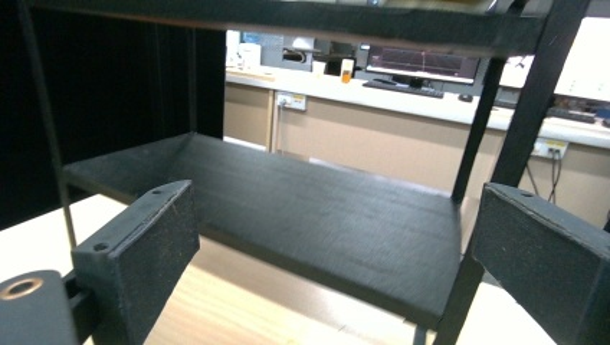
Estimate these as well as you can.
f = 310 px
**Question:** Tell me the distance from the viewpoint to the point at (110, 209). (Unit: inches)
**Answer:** 21.9 in.

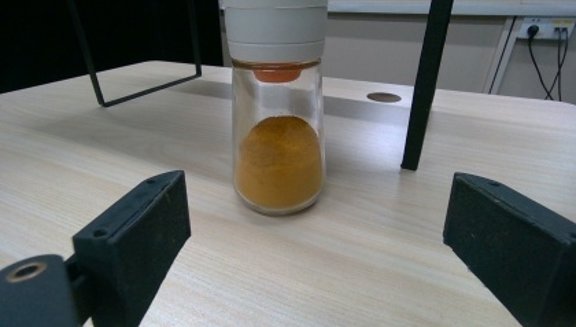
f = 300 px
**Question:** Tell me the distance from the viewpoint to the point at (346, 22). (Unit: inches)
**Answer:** 55.2 in.

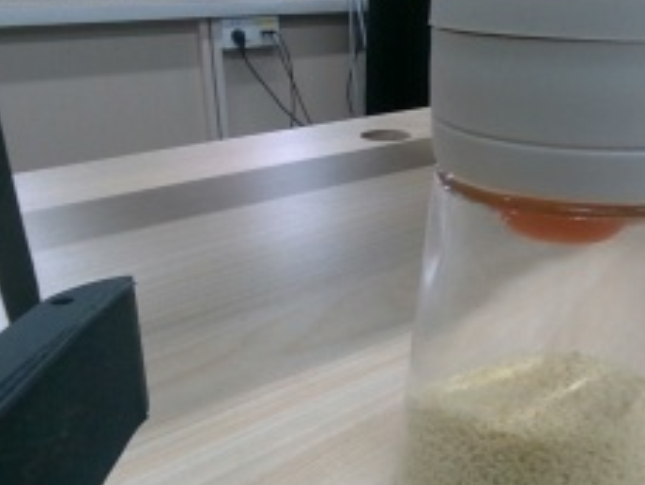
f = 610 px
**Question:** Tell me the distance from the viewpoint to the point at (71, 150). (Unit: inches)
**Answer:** 56.8 in.

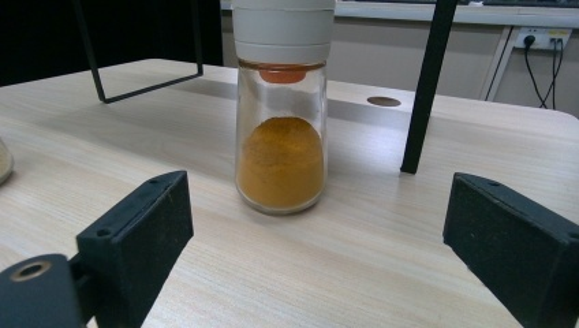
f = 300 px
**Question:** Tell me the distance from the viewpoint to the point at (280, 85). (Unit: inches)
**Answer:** 7.6 in.

